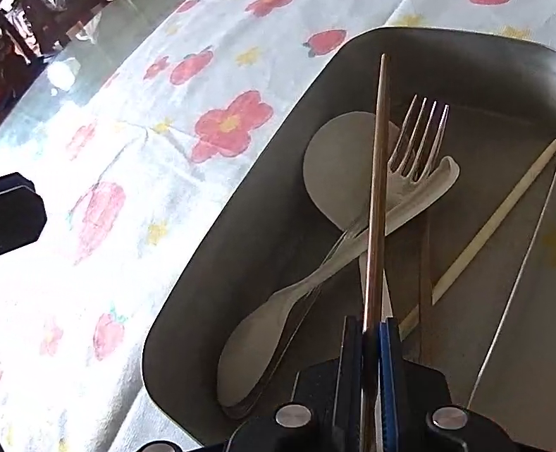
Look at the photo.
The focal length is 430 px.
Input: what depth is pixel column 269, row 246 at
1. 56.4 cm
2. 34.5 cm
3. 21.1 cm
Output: 3
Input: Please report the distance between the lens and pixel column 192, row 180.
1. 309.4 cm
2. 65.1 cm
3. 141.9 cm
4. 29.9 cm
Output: 4
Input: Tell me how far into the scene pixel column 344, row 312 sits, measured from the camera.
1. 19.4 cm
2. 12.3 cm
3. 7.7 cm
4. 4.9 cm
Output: 1
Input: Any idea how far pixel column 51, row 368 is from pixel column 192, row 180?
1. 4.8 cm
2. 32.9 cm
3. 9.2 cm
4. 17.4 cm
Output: 4
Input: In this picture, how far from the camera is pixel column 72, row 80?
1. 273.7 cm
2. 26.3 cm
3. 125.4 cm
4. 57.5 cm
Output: 4
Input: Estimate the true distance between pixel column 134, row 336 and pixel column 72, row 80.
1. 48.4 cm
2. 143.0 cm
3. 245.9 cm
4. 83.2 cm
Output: 1
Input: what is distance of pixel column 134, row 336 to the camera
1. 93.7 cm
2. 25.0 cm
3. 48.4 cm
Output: 2
